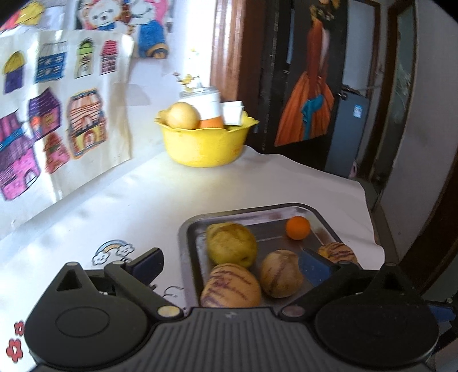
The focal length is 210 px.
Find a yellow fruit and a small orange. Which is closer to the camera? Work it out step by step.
Yellow fruit: pixel (231, 243), depth ≈ 20.3 cm
Small orange: pixel (298, 226), depth ≈ 26.4 cm
Comparison: 20.3 < 26.4
Answer: yellow fruit
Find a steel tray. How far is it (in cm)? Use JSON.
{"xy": [266, 222], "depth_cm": 30.1}
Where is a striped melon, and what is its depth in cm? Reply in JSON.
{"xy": [231, 286], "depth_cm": 16.2}
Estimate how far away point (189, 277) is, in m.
0.206
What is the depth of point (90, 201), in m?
0.310
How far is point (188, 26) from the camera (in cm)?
39.7
